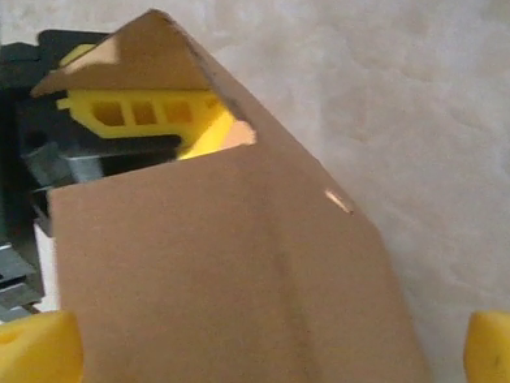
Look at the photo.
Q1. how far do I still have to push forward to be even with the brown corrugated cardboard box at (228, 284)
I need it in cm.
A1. 1.4

